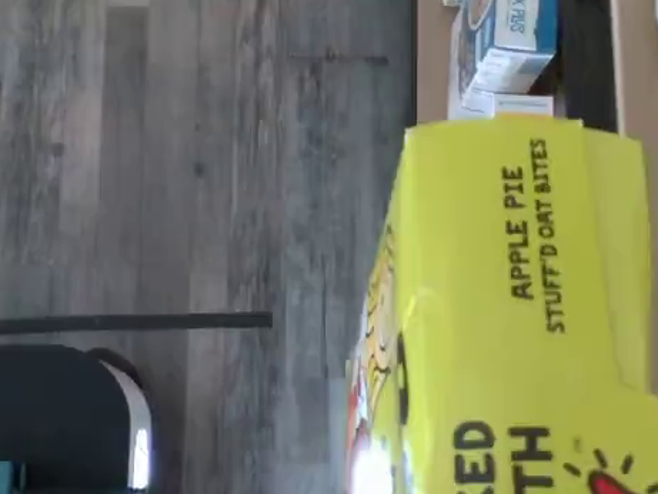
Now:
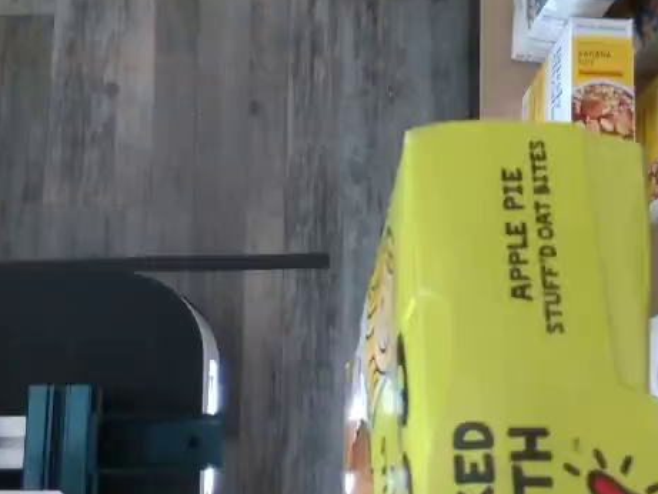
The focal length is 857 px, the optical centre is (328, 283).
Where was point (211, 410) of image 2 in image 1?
[139, 482]
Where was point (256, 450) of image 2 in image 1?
out of view
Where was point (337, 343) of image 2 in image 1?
[280, 401]
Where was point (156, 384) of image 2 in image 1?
[82, 457]
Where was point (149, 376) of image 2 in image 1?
[75, 448]
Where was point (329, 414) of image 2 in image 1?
[270, 474]
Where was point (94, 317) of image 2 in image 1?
[22, 390]
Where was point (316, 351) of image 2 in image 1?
[258, 410]
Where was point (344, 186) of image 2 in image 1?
[287, 246]
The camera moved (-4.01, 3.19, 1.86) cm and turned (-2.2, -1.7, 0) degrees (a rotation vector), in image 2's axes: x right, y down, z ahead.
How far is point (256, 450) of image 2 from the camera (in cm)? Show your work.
Match in image 1: out of view, so can't triangulate
Depth: about 100.0 cm
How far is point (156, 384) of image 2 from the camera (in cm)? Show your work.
Match in image 1: (82, 457)
Lens distortion: small
Without the rotation = (82, 457) rotated by (2.2, 1.7, 0) degrees = (111, 422)
Disparity in x = 111 - 156 = -45 px
Pixels from centre = 111 - 328 = -217 px
Depth = (focal length * move right - pixels from centre * move ahead) / disparity = (857 * (-4.01) - (-217) * 1.86) / (-45) = (-3436.57 - (-403.62)) / (-45) = -3032.95 / (-45) = 67.4 cm
